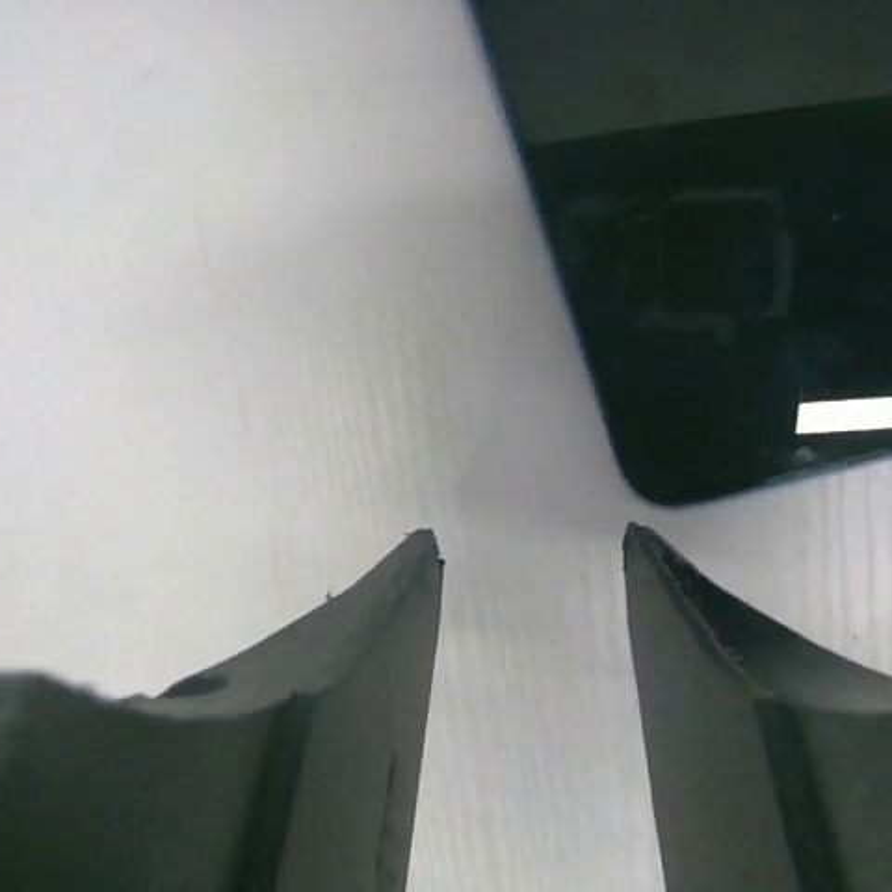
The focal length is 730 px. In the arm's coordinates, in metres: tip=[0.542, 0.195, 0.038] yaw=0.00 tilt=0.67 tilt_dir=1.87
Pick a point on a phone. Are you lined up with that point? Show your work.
Phone: pixel (740, 168)
Spot straight below the gripper: (547, 515)
Offset right in the picture: about 0.037 m
Offset up in the picture: about 0.072 m
Picture right, in the arm's axes = (cos(yaw), sin(yaw)) = (cos(0.00), sin(0.00)) = (1.000, 0.000)
Picture up, in the arm's axes = (-sin(yaw), cos(yaw)) = (0.000, 1.000)
Move = offset right * picture right + offset up * picture up = 0.037 * (1.000, 0.000) + 0.072 * (0.000, 1.000) = (0.037, 0.072) m
Goal = tip + move = (0.542, 0.195) + (0.037, 0.072) = (0.579, 0.267) m
Length of the move = sqrt(0.037^2 + 0.072^2) = 0.081 m
Lined up (within 0.02 m)? 0.081 >= 0.02, so no
